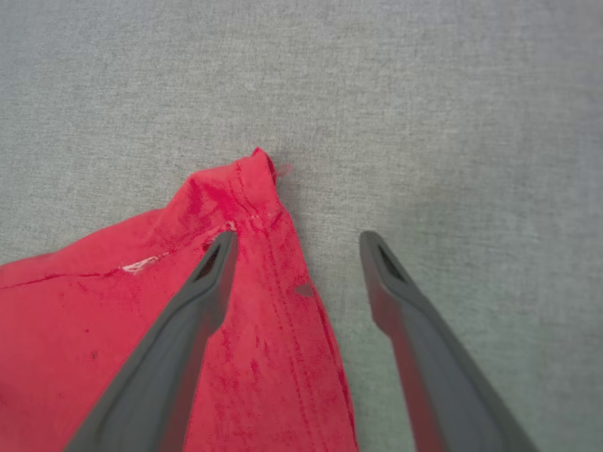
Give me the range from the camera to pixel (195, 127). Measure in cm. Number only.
15.8

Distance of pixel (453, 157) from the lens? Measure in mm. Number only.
135

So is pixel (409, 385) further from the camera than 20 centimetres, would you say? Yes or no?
no

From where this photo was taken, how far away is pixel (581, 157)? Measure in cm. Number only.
12.7

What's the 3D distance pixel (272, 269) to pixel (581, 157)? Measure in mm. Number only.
140

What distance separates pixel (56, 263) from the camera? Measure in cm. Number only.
15.4

